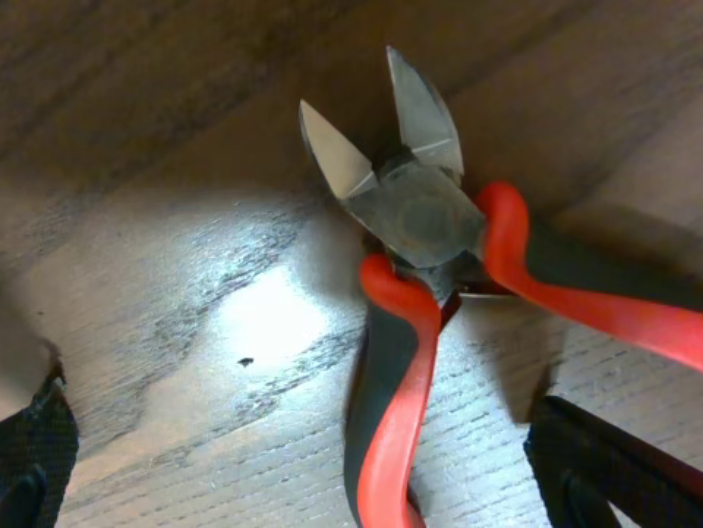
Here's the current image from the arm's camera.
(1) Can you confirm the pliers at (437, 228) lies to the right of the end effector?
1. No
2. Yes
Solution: 2. Yes
